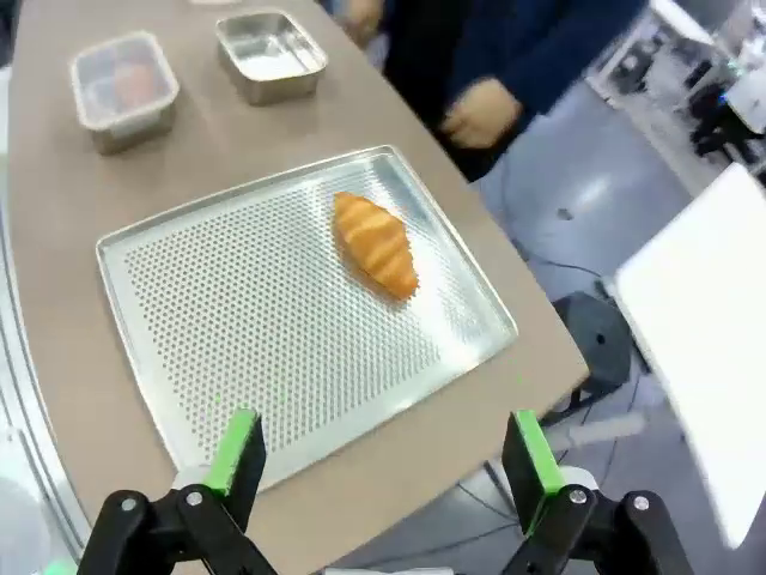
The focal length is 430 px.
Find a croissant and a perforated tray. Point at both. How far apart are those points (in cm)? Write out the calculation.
Croissant: at (374, 236), depth ≈ 46.3 cm
Perforated tray: at (241, 306), depth ≈ 43.5 cm
Difference in the image plane ≈ 15.7 cm
Depth difference = 46.3 - 43.5 = 2.8 cm
Straight-line distance = sqrt(difference in the image plane^2 + depth difference^2) = sqrt(15.7^2 + 2.8^2) = 15.9 cm
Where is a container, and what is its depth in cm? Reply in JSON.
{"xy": [123, 80], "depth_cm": 47.9}
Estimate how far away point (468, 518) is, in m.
1.27
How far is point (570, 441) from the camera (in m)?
0.98
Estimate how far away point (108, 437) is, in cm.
34.3
